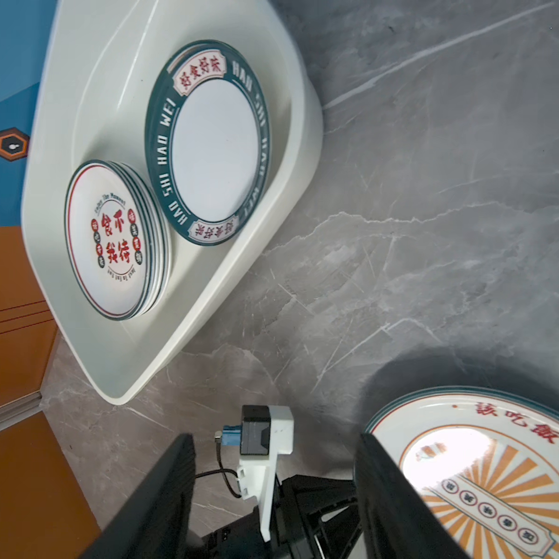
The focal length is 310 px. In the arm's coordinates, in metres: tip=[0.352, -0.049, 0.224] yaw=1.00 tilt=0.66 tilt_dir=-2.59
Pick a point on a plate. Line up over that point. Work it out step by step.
Plate: at (207, 140)
Spot straight below the gripper: (414, 291)
Error right in the image ≈ -0.212 m
Error up in the image ≈ 0.130 m
Image right, in the arm's axes = (cos(yaw), sin(yaw)) = (cos(1.00), sin(1.00)) = (0.540, 0.841)
Image up, in the arm's axes = (-sin(yaw), cos(yaw)) = (-0.841, 0.540)
Move = error right × image right + error up × image up = -0.212 × (0.540, 0.841) + 0.130 × (-0.841, 0.540) = (-0.224, -0.108) m
Target = tip + move = (0.352, -0.049) + (-0.224, -0.108) = (0.128, -0.157) m
Distance to move = √((-0.224)² + (-0.108)²) = 0.249 m
Lined up already (within 0.02 m)? 0.249 ≥ 0.02, so no
